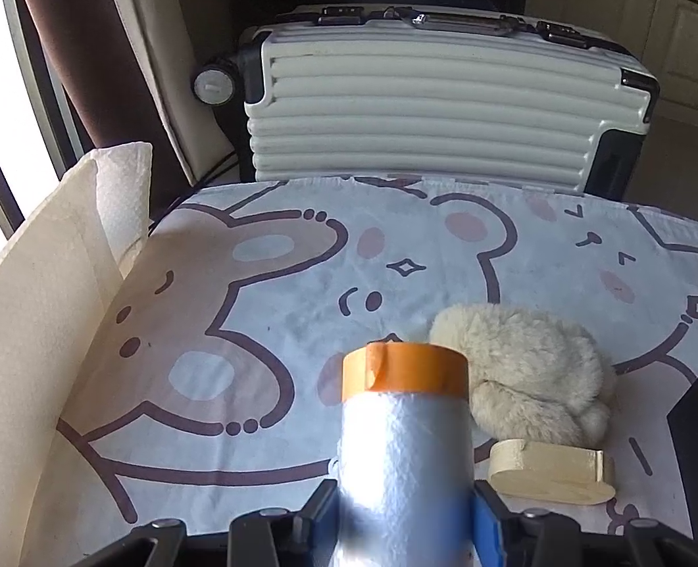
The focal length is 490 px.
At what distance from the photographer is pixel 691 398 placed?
1.010ft

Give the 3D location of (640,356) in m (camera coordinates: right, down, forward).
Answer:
(0.266, 0.058, 0.390)

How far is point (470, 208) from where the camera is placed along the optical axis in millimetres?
546

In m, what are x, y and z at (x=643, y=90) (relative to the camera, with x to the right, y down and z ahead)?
(0.326, -0.243, 0.467)

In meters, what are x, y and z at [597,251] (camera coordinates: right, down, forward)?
(0.272, -0.044, 0.497)

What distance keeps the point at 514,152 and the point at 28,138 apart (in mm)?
596

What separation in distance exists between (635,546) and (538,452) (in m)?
0.236

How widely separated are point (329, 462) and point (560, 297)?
272mm

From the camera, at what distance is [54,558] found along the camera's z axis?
0.295 metres

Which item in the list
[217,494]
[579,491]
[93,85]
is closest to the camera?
[579,491]

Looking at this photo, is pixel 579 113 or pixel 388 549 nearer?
pixel 388 549

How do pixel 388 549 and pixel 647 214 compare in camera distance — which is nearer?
pixel 388 549

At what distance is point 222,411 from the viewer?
0.379 meters

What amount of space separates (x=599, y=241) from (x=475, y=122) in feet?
0.648

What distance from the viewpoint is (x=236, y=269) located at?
0.504 metres

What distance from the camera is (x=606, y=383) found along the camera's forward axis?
1.069 feet

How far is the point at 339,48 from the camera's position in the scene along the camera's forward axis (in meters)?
0.491

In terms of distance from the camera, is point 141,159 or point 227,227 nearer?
point 141,159

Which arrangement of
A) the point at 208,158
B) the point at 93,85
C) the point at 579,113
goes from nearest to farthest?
the point at 93,85
the point at 579,113
the point at 208,158

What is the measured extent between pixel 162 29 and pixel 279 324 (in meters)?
0.346

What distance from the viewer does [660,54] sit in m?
1.112

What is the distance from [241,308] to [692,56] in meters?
1.443

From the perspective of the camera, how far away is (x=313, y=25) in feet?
1.754
